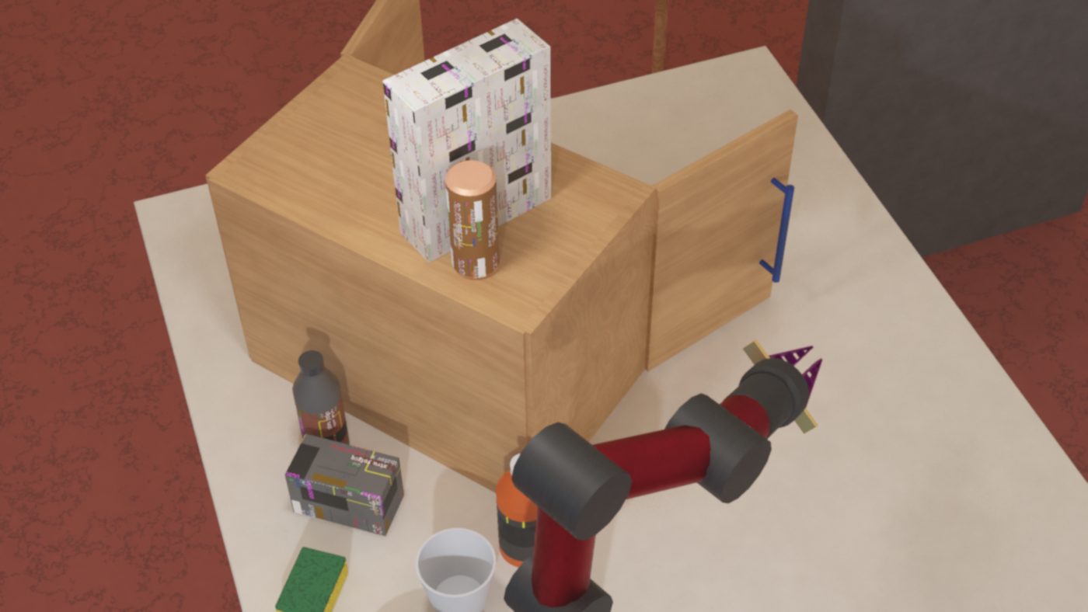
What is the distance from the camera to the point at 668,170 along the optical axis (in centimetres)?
226.1

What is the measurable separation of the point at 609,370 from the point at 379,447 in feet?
1.02

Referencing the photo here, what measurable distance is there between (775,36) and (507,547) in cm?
223.4

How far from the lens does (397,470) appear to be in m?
1.82

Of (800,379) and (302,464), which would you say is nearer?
(800,379)

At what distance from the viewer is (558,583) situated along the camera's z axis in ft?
4.92

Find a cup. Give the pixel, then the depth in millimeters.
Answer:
[456, 570], 1789 millimeters

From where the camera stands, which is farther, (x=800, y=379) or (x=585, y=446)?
(x=800, y=379)

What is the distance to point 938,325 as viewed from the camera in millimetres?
2054

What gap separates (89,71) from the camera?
3.65 metres

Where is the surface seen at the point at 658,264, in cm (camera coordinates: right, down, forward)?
(14.0, -5.1, 185.0)

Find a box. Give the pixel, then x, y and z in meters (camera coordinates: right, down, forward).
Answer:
[470, 122], at (-0.076, -0.191, 1.577)

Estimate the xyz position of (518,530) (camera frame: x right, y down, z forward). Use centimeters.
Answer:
(-2.9, 25.8, 174.5)

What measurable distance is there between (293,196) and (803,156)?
866 mm

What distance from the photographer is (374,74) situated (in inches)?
74.65

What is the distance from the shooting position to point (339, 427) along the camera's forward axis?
1.87 metres

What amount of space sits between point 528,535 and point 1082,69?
5.769 feet

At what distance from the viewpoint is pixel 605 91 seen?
7.817 ft

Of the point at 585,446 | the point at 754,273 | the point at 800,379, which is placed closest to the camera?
the point at 585,446
